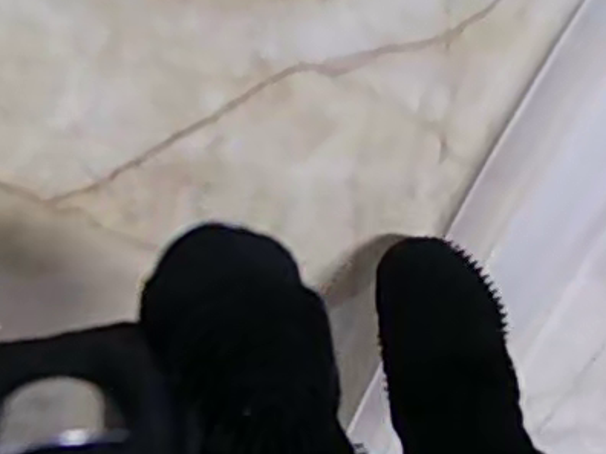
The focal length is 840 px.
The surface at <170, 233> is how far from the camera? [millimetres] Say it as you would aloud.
One hundred thirty millimetres.
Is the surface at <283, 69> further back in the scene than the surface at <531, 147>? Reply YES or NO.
NO.
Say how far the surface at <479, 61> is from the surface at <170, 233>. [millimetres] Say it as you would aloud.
Fifty-six millimetres.
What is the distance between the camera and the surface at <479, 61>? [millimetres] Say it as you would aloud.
One hundred thirty-six millimetres.
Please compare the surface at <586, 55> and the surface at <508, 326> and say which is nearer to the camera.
The surface at <586, 55>.
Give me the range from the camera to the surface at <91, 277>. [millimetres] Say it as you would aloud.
One hundred twenty-eight millimetres.
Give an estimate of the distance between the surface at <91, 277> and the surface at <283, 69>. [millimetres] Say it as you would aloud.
Forty-three millimetres.
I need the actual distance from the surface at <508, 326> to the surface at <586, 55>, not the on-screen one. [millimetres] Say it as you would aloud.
Fifty-four millimetres.
